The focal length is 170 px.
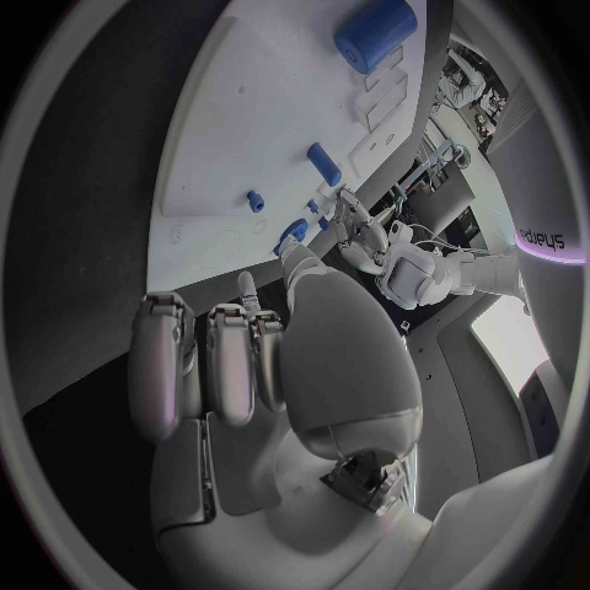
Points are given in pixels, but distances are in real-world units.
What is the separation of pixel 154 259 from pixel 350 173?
31.1cm

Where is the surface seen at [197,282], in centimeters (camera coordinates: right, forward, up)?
(-13.1, 21.1, 1.4)

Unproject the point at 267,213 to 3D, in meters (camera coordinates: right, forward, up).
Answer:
(-0.031, 0.204, 0.085)

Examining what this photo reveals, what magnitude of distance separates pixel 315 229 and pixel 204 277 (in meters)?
0.269

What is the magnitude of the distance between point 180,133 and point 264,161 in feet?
0.233

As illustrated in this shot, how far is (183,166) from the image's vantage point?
7.6 centimetres

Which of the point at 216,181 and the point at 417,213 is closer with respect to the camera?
the point at 216,181

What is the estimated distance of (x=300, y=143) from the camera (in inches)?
4.90

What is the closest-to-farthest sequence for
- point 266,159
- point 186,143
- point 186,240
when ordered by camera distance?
point 186,143 < point 266,159 < point 186,240

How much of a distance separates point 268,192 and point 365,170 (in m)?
0.237

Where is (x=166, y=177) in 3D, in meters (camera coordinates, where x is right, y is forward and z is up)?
(-0.079, 0.077, 0.060)

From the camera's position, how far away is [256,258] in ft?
0.975

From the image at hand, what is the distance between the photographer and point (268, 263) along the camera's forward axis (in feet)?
1.237

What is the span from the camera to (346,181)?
26.4 centimetres

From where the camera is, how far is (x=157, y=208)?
9.5 centimetres

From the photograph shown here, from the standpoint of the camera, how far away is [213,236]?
168 mm

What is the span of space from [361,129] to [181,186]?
0.226 meters

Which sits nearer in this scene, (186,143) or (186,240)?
(186,143)

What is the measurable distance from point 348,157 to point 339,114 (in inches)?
3.86

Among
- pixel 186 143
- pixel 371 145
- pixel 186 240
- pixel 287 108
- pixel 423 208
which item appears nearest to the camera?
pixel 186 143

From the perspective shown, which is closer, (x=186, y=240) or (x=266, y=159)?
(x=266, y=159)

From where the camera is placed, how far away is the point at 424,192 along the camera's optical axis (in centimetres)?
115.8

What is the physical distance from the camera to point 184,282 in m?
0.190
